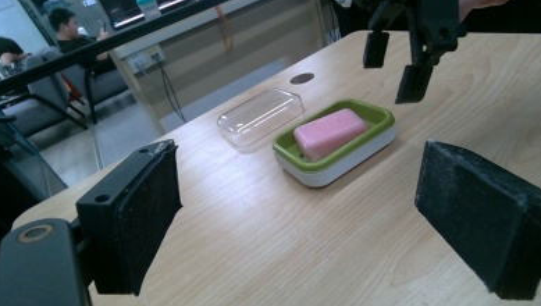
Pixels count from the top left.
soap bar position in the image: 330,131
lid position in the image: 260,116
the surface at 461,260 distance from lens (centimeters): 22.5
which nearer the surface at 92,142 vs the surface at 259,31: surface at 259,31
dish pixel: 348,155
